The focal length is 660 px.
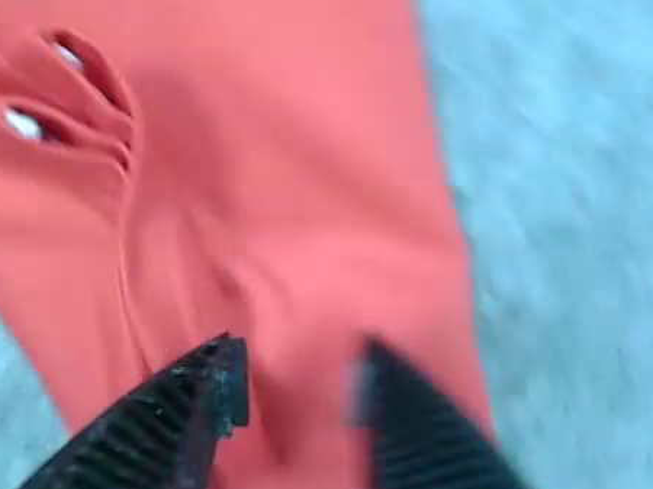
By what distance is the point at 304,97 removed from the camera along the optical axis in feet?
0.506

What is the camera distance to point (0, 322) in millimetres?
172

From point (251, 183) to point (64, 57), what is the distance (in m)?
0.051

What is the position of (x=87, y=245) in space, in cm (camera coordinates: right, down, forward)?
(-5.9, 0.0, 16.1)

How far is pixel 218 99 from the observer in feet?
0.507

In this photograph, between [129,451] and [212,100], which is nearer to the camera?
[129,451]

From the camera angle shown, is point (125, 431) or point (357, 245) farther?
point (357, 245)

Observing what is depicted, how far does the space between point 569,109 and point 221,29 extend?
9.2 cm

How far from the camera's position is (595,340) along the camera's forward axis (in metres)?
0.204

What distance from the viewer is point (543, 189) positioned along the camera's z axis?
184mm

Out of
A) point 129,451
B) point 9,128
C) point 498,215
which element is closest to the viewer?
point 129,451

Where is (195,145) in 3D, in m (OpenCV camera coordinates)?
(-0.032, -0.024, 0.159)

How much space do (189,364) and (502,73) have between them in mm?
108

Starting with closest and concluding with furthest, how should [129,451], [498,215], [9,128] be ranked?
[129,451], [9,128], [498,215]

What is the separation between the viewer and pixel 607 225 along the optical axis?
0.191 m

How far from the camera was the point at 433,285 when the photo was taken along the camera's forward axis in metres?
0.170

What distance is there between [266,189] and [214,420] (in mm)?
65

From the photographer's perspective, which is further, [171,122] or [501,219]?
[501,219]

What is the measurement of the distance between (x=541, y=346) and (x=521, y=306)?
0.62 inches

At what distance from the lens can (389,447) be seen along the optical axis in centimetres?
10.1

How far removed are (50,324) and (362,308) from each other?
80 millimetres

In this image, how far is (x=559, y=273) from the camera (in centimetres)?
19.4

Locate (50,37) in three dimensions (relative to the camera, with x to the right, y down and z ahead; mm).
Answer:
(-61, -46, 145)
